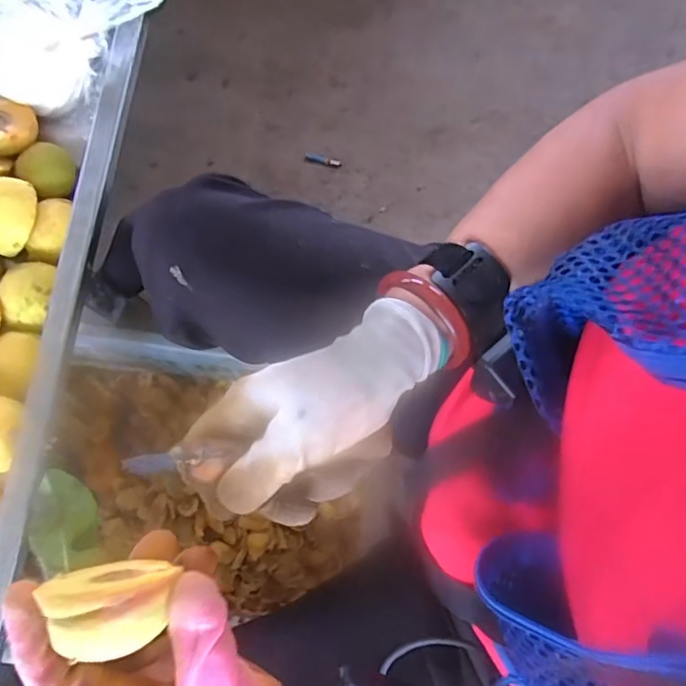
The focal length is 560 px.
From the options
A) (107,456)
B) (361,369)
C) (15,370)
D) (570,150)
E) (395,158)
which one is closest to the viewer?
(361,369)

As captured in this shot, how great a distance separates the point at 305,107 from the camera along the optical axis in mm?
1077

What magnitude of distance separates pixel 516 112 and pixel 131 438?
88.1 cm

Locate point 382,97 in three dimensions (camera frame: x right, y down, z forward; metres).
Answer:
(0.074, -0.457, 1.075)

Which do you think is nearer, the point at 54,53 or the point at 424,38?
the point at 54,53

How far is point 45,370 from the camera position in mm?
447

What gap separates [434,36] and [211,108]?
460 millimetres

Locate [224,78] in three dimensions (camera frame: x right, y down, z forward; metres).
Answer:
(-0.222, -0.495, 1.083)

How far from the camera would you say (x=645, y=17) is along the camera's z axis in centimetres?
112.7

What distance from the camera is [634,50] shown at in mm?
1100

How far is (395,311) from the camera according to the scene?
0.30 metres

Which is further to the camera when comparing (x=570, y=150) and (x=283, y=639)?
(x=283, y=639)

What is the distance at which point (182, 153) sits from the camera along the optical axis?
39.37 inches

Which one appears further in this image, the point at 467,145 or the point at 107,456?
the point at 467,145

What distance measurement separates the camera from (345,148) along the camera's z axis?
105.0cm

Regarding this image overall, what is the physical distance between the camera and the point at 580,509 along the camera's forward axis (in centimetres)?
26.5

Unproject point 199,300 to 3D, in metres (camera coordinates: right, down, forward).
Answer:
(-0.114, -0.033, 0.450)

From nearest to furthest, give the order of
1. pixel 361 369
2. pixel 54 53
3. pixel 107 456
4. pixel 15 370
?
1. pixel 361 369
2. pixel 15 370
3. pixel 54 53
4. pixel 107 456

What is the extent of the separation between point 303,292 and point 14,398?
0.26 metres

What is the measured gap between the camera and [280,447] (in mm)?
277

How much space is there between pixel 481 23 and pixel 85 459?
1086mm

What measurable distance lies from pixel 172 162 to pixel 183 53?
0.25 m

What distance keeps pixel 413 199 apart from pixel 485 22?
1.386ft
